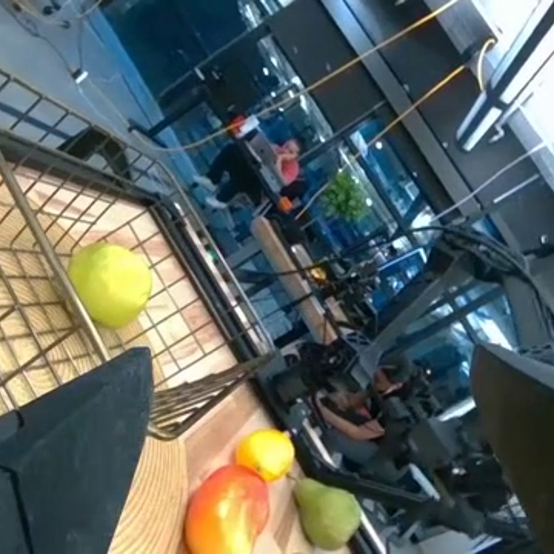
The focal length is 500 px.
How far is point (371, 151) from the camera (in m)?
3.715
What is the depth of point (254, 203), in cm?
325.3
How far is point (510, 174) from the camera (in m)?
3.639
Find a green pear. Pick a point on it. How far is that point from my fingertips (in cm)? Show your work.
Where the fingertips would meet: at (312, 369), depth ≈ 11.0 cm
Green pear: at (328, 505), depth ≈ 61.7 cm
Forward = object depth − fingertip depth = 61.7 − 11.0 = 50.7 cm
Right of the fingertips ≈ 6.7 cm
Down from the fingertips ≈ 25.9 cm
Total distance = √(forward² + right² + down²) = √(50.7² + 6.7² + 25.9²) = 57.3 cm
